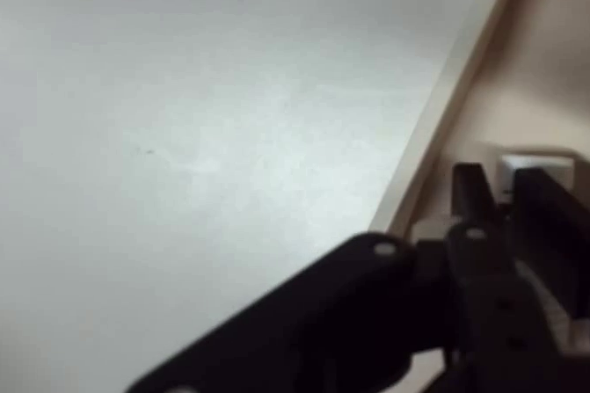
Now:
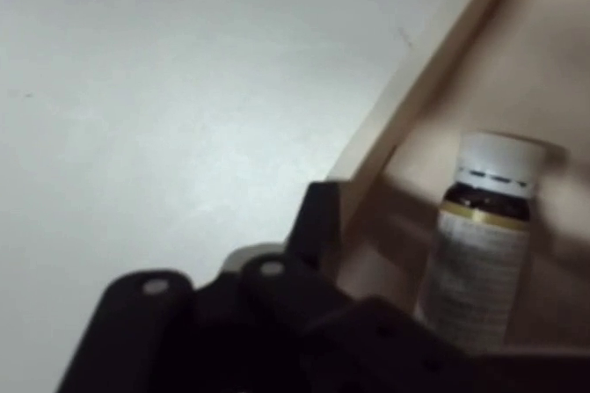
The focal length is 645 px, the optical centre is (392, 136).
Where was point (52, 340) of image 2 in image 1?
hidden
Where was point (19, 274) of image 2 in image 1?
[154, 313]
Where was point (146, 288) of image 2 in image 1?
on the gripper
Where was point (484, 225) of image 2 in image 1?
moved
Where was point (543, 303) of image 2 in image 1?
out of view
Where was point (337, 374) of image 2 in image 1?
on the gripper
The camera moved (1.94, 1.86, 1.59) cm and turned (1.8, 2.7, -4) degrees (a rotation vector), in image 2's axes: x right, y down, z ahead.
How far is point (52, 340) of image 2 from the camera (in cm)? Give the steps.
Same point in image 1: hidden, so can't triangulate
Depth ≈ 20.1 cm
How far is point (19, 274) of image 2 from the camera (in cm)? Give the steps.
Same point in image 1: (154, 313)
Lens distortion: small
With the camera's turn undone = (154, 313) rotated by (-1.8, -2.7, 4) degrees = (104, 320)
Disparity in x = 104 − 19 = 85 px
Pixels from centre = 104 − 392 = -288 px
Depth = (focal length × move right − pixels from centre × move ahead) ÷ disparity = (645 × 1.94 − (-288) × 1.59) ÷ 85 = (1251.3 − (-457.92)) ÷ 85 = 1709.22 ÷ 85 = 20.1 cm
